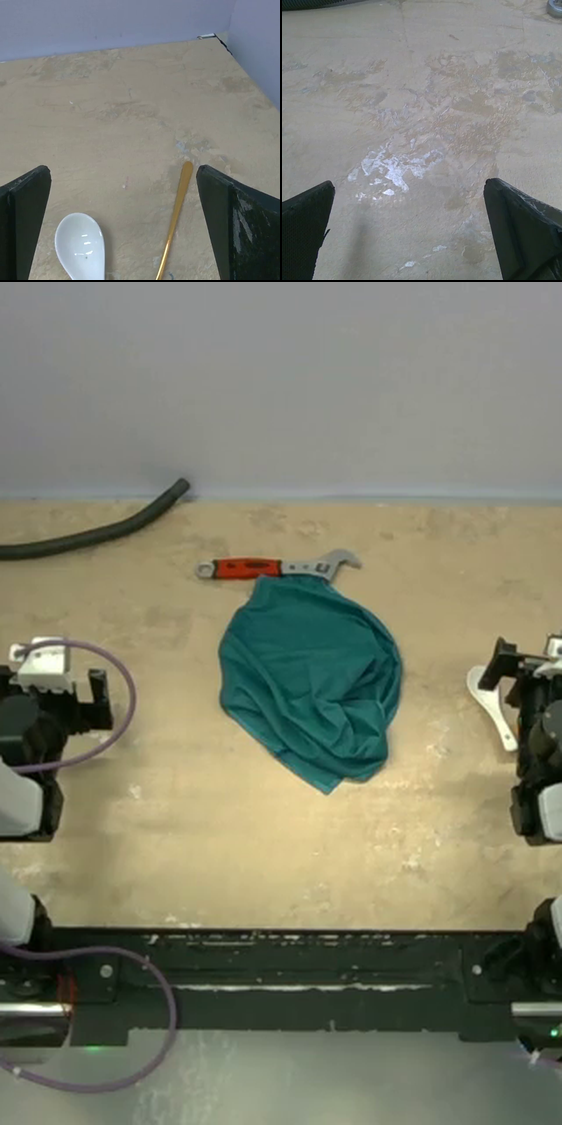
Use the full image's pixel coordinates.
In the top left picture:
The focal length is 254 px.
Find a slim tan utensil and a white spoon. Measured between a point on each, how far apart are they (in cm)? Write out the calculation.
Slim tan utensil: at (175, 209), depth: about 25.6 cm
White spoon: at (79, 245), depth: about 22.7 cm
Offset across the image: about 9.5 cm
Depth offset = 25.6 - 22.7 = 2.9 cm
Straight-line distance = sqrt(offset across the image^2 + depth offset^2) = sqrt(9.5^2 + 2.9^2) = 9.9 cm
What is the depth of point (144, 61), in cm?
44.1
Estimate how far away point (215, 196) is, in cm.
12.2
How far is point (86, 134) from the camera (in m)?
0.330
